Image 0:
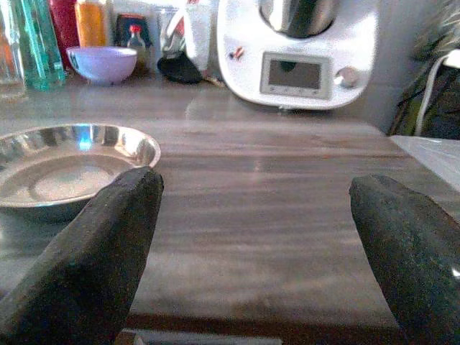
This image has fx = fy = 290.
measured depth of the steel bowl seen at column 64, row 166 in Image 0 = 0.28m
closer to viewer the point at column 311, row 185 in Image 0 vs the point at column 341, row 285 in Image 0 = The point at column 341, row 285 in Image 0
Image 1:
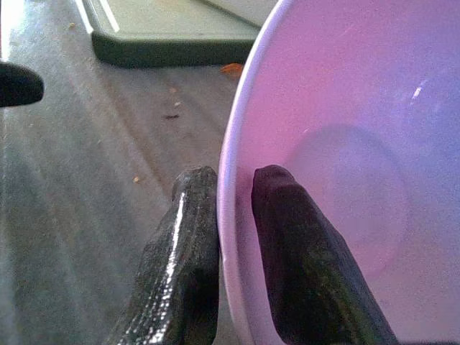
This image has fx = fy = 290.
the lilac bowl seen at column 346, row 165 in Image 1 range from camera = 0.13m
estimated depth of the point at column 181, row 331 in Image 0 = 0.15m
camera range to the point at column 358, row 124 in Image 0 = 0.50m
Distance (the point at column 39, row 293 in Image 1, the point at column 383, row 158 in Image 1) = 0.16m
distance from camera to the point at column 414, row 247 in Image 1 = 0.13m
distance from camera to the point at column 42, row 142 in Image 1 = 0.18m
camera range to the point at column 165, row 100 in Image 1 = 0.23m
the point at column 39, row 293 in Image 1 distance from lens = 0.12m
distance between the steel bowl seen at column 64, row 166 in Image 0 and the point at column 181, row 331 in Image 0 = 0.20m
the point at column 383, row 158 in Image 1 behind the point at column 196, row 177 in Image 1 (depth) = 0.06m
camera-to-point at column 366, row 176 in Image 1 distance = 0.13m
